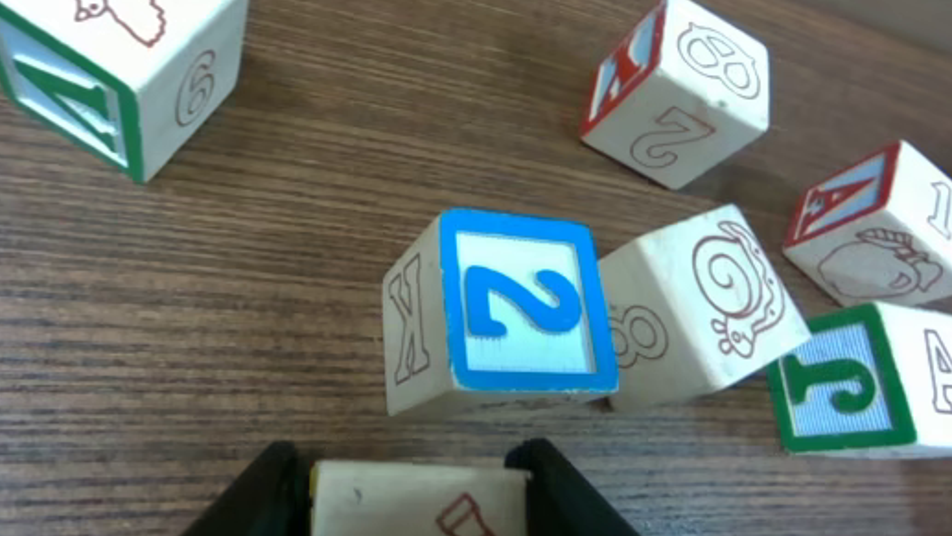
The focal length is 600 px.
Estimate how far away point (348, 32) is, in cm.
15.1
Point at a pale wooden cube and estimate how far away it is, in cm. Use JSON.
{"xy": [413, 535], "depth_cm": 7.9}
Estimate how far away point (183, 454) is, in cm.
10.2
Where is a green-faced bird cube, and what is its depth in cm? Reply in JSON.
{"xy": [102, 39], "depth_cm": 9.2}
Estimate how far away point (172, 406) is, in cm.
10.4
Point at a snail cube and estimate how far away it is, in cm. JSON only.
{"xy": [709, 308], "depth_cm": 11.4}
